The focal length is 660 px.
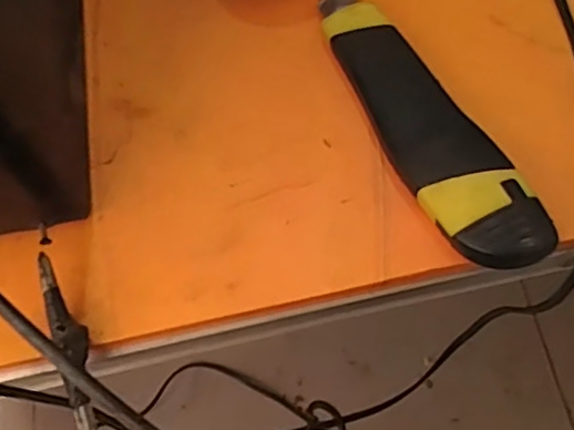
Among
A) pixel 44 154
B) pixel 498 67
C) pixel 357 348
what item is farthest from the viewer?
pixel 357 348

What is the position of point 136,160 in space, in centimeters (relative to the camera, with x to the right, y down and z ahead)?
(-6.8, -2.5, 29.9)

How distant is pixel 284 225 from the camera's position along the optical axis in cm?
27.7

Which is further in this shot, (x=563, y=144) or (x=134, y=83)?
(x=134, y=83)

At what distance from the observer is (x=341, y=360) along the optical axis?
79.0 cm

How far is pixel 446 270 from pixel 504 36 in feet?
0.398

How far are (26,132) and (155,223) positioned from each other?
0.228 ft

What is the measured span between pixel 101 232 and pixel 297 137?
0.309 feet

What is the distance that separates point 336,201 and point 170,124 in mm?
88

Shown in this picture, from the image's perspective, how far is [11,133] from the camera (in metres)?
0.221

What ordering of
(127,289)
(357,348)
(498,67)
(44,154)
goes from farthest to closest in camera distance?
1. (357,348)
2. (498,67)
3. (127,289)
4. (44,154)

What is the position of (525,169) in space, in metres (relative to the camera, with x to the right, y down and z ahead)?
(0.103, -0.020, 0.280)

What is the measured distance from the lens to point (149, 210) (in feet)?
0.942

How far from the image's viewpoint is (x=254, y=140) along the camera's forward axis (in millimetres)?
298

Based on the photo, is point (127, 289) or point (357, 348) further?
point (357, 348)

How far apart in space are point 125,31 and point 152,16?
1.5 cm

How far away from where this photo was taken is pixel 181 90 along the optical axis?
315 mm

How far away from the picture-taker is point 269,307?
10.55 inches

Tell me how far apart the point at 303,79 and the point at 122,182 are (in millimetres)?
95

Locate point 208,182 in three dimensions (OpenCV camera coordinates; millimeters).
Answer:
(-34, -14, 290)

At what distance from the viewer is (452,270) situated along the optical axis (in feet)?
0.873

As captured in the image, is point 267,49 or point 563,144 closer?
point 563,144

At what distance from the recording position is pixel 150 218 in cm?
28.6
